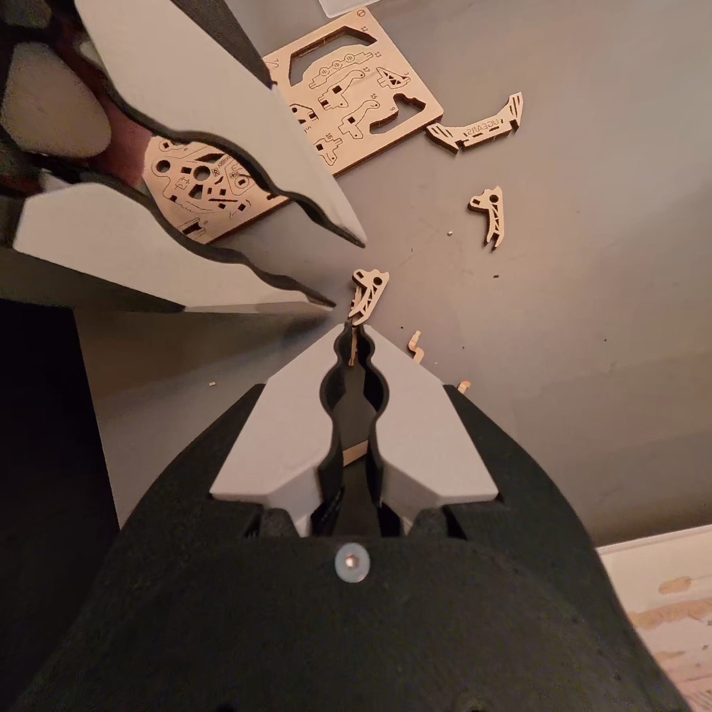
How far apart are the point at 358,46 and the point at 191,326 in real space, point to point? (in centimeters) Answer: Straight line: 19.3 cm.
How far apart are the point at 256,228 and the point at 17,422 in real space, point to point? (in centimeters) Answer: Straight line: 15.8 cm.
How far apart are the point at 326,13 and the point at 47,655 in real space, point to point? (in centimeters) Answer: Straight line: 37.4 cm.
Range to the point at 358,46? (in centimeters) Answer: That's 18.0 cm.
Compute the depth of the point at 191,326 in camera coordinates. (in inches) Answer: 6.3 in.
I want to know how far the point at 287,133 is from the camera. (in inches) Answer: 3.7 in.
